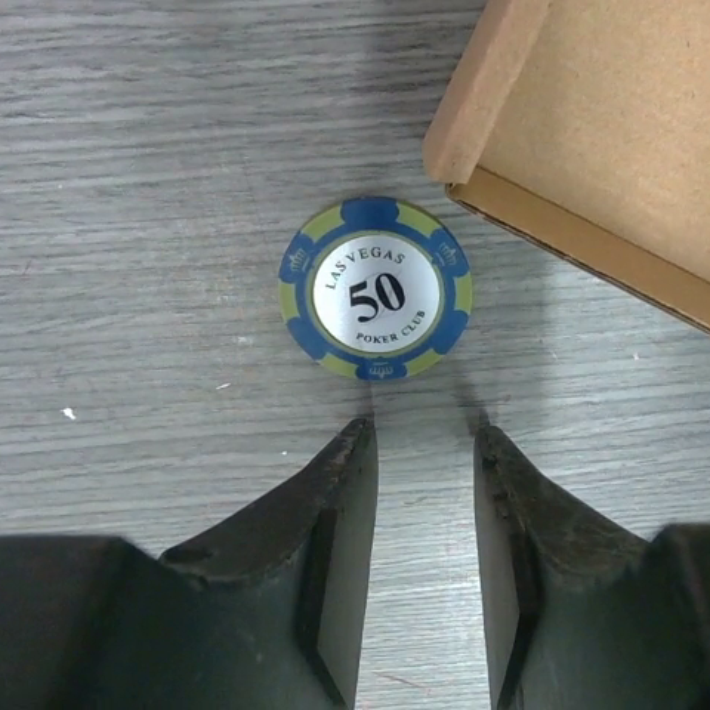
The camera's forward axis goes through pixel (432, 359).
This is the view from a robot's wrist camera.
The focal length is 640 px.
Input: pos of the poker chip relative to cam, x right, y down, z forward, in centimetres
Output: (-1.2, -1.4, 13.3)
